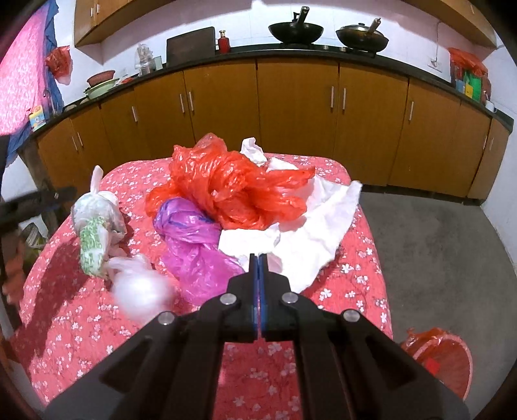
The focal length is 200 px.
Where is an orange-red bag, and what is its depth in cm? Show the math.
Location: (241, 196)
Endpoints: (223, 228), (235, 151)
Size in the image = √((235 - 223)² + (228 - 151)²) = 78 px
True size ≈ 7.0 cm
Depth = focal length × true size / size in the image = 200 × 7.0 / 78 = 17.9 cm
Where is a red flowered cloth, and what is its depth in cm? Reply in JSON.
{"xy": [250, 376], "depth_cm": 11.2}
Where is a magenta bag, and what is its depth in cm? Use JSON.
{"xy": [203, 270], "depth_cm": 15.0}
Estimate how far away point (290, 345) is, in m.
0.131
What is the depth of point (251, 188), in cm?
16.2
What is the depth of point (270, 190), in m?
0.163
